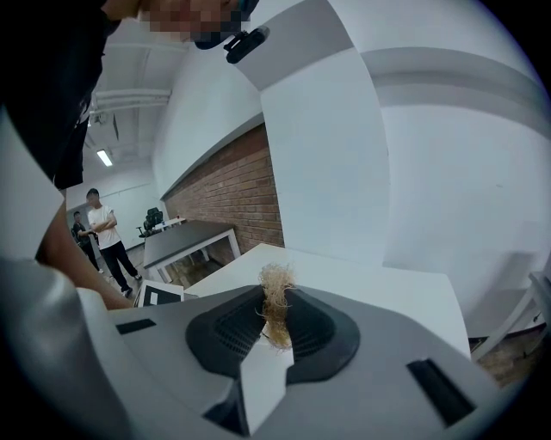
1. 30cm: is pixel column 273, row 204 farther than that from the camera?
Yes
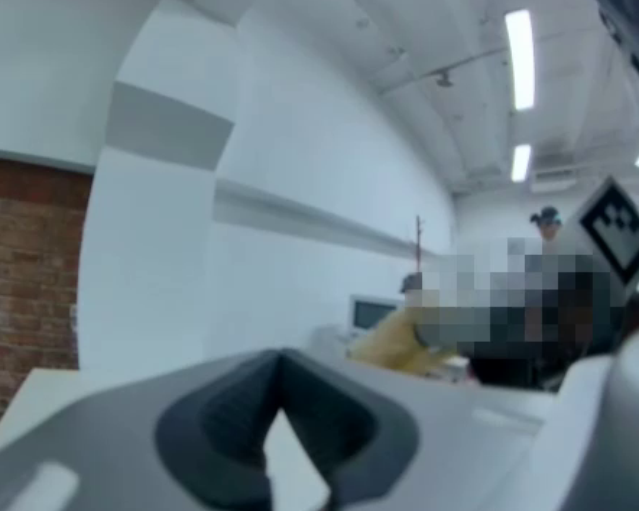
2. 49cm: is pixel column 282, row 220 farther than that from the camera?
Yes
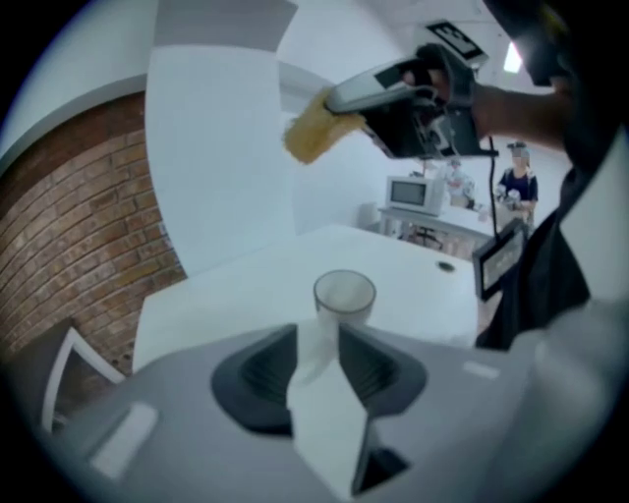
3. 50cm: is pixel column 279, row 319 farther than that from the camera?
No
